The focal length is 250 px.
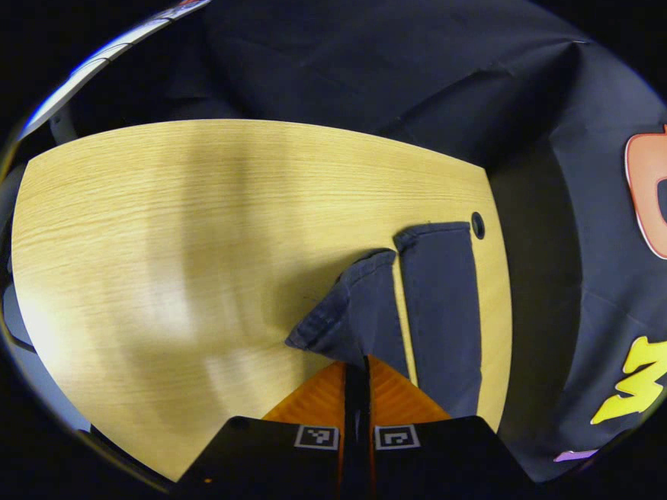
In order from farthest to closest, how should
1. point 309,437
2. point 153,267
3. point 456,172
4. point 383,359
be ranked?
point 456,172 → point 383,359 → point 153,267 → point 309,437

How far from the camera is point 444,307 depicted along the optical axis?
29.6 cm

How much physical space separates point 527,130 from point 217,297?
2.321ft

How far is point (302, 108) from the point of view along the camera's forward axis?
0.563 m

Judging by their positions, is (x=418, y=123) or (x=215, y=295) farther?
(x=418, y=123)

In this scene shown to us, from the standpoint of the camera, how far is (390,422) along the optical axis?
0.233 ft

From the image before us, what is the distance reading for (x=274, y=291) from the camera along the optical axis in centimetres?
19.1

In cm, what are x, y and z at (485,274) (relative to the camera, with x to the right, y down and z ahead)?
(28.2, 5.0, 39.0)

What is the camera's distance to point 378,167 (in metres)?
0.276

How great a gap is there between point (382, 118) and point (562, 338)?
77.3 cm

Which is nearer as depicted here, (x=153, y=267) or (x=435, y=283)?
(x=153, y=267)

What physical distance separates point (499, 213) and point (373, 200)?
1.338ft

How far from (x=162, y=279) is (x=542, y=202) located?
0.607 meters

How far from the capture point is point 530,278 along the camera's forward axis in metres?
0.410

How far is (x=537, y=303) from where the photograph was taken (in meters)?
0.392

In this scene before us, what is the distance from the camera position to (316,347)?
0.174 meters

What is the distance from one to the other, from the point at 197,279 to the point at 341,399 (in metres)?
0.134

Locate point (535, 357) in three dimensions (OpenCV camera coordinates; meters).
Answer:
(0.486, 0.296, 0.386)

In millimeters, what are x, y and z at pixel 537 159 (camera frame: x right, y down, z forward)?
(408, -224, 339)

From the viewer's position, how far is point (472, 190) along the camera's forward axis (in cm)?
41.5

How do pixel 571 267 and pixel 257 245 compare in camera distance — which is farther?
pixel 571 267

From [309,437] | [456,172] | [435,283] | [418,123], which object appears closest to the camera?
[309,437]

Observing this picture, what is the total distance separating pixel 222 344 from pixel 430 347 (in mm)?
244
